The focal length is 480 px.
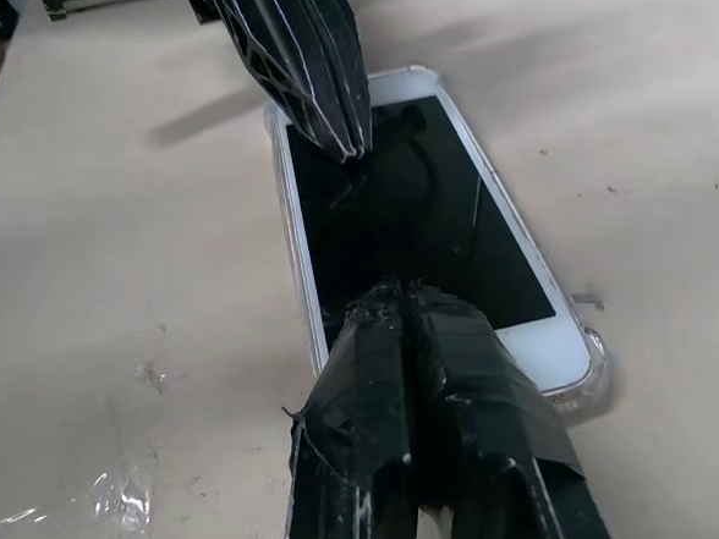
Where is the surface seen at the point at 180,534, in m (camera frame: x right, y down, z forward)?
(-0.033, 0.050, 0.089)

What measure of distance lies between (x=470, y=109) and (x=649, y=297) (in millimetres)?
72

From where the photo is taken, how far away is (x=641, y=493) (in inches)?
3.29

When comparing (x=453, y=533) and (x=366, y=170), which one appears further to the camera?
(x=366, y=170)

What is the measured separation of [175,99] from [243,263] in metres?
0.076

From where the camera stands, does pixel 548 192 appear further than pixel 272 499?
Yes

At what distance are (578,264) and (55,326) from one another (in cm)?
12.6

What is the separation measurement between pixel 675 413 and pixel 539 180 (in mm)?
63

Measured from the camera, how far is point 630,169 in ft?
0.407

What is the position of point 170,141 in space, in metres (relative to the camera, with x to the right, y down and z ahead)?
(-0.059, -0.040, 0.150)

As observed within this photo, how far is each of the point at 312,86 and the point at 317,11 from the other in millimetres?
20

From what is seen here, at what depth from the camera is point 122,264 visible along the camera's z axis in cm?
12.4

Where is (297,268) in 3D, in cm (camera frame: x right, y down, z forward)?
(-1.5, 0.0, 11.7)

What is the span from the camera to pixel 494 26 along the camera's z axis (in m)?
0.165

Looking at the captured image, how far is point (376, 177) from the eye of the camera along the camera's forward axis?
0.422 ft

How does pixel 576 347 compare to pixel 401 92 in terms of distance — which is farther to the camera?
pixel 401 92

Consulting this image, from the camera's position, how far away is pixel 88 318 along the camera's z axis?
11.6cm

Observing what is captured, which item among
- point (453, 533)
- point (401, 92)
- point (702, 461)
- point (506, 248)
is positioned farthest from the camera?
point (401, 92)

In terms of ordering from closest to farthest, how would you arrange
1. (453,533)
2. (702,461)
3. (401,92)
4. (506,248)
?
(453,533) < (702,461) < (506,248) < (401,92)

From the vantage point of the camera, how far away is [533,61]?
152 millimetres

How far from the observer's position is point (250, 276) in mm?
119

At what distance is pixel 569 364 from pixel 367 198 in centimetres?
6.2

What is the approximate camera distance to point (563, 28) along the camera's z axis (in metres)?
0.161
